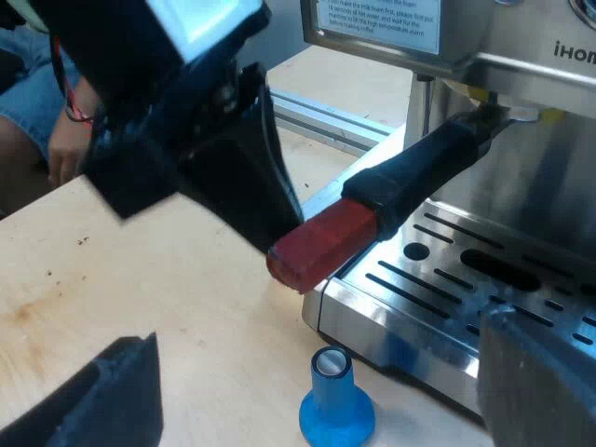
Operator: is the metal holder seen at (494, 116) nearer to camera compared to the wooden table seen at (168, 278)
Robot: Yep.
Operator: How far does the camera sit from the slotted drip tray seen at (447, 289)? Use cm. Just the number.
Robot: 39.0
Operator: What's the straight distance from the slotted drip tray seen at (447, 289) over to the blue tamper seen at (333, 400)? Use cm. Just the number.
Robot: 11.1
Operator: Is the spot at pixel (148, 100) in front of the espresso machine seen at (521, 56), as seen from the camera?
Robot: Yep.
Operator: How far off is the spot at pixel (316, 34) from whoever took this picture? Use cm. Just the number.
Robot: 29.7
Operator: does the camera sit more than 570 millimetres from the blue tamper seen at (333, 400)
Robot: Nope.
